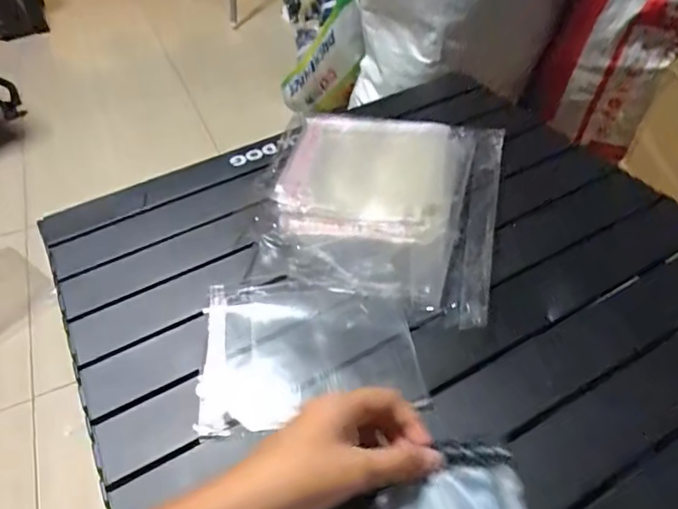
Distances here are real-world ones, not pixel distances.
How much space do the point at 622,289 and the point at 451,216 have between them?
172 millimetres

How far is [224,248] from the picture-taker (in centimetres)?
53.9

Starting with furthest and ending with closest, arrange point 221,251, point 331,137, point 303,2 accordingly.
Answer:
point 303,2 > point 331,137 > point 221,251

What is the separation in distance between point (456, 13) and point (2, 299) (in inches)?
43.53

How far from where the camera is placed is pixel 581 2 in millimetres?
784

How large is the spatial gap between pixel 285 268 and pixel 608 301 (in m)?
0.297

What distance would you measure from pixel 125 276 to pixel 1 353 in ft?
2.107

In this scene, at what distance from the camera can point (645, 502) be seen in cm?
34.3

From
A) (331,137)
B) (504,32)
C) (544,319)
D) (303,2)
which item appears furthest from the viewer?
(303,2)

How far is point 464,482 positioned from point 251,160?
461 mm

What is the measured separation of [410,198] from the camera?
553mm

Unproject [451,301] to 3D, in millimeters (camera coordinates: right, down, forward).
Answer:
(100, 42, 465)

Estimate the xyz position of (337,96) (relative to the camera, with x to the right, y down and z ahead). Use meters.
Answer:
(-0.003, -0.376, 1.242)

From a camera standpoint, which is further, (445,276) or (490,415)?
(445,276)

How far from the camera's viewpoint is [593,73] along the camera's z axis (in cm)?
77.7

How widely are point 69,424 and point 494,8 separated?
95.8 centimetres

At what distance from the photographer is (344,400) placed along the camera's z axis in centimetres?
31.5

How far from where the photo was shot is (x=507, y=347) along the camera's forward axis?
1.450 feet

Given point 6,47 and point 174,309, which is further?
point 6,47

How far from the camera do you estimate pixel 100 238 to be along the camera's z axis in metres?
0.560

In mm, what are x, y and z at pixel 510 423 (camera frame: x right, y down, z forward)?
(127, 125, 389)

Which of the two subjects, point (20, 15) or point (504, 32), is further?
point (20, 15)

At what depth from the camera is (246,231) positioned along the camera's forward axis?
1.802 feet
